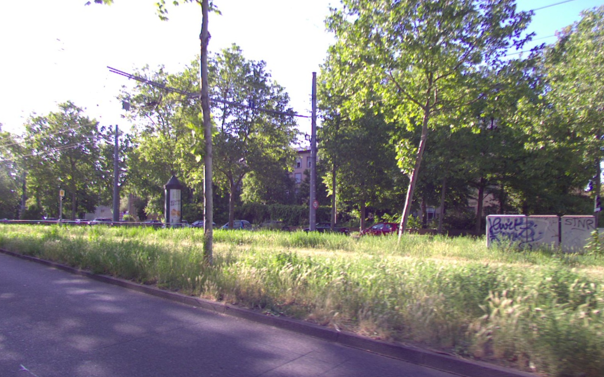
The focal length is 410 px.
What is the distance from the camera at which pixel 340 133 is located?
28308 mm

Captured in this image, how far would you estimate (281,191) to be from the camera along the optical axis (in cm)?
7553

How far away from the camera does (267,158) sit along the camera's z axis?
3565 centimetres

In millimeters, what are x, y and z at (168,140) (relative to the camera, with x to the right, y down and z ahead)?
(-15026, -5241, 45786)

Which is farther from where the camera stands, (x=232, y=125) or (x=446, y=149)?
(x=232, y=125)

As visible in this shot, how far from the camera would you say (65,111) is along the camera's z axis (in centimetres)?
5186

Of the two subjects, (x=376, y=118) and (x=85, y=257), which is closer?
(x=85, y=257)

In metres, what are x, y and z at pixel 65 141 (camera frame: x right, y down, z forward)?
(-29.92, -5.79, 51.28)

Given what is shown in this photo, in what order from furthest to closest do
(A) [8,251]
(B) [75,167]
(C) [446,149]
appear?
(B) [75,167], (C) [446,149], (A) [8,251]

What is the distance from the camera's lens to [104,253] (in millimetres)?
9466

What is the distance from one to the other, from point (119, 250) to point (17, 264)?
9.27 ft

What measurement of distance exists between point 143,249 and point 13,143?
6244 centimetres

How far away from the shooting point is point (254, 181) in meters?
75.4

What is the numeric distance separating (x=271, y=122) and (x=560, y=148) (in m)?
22.1

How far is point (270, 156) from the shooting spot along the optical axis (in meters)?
36.3

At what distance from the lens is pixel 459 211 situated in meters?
41.6

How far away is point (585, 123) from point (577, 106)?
2.71ft

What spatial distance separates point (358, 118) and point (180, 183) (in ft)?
56.9

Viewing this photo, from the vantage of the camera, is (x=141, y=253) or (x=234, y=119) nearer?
(x=141, y=253)

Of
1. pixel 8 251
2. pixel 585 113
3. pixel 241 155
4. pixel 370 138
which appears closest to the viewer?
pixel 8 251

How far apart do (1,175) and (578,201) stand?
275 feet

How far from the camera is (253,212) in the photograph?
56292 mm

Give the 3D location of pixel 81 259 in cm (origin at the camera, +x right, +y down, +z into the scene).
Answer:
(-519, 162, 945)
